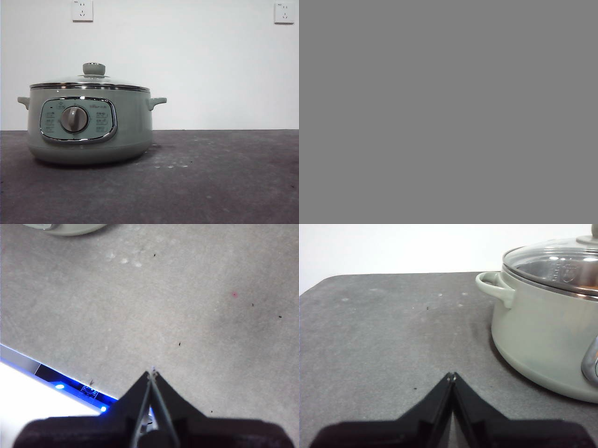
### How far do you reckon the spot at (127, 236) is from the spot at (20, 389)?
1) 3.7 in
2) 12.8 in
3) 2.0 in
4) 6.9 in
2) 12.8 in

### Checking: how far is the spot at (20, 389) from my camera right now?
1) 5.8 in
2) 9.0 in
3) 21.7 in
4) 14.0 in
4) 14.0 in

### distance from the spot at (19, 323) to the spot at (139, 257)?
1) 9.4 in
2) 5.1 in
1) 9.4 in

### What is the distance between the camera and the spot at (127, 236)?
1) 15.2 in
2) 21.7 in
1) 15.2 in

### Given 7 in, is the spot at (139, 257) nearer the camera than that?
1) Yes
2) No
2) No

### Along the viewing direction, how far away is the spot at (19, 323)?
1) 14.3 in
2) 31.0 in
1) 14.3 in

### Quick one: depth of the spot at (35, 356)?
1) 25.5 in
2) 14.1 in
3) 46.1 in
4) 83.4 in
2) 14.1 in

